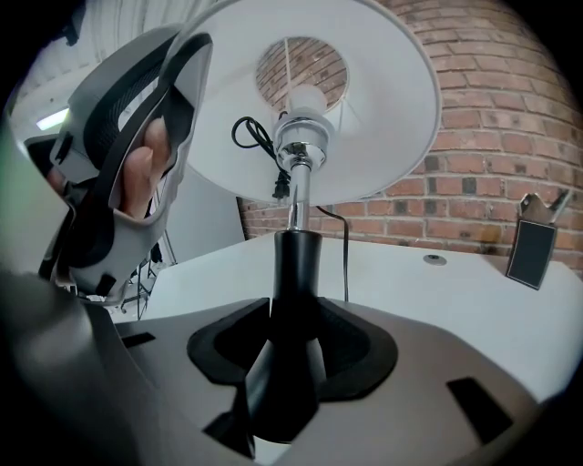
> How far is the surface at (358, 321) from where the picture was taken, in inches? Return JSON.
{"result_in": 2.5}
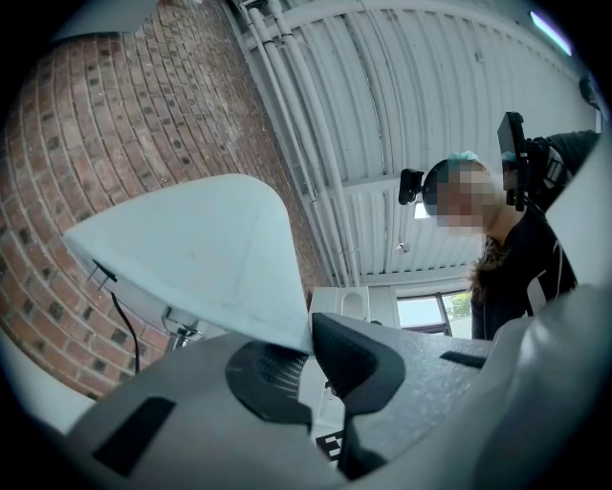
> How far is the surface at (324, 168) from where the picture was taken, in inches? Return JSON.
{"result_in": 62.2}
